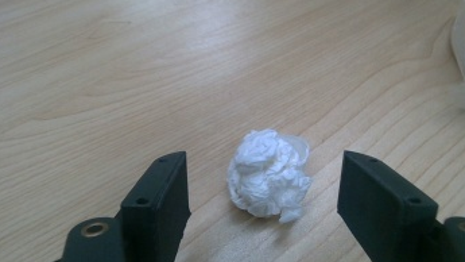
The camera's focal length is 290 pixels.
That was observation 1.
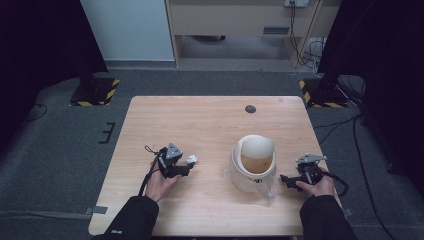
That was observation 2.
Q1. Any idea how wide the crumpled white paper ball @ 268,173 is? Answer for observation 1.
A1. 3cm.

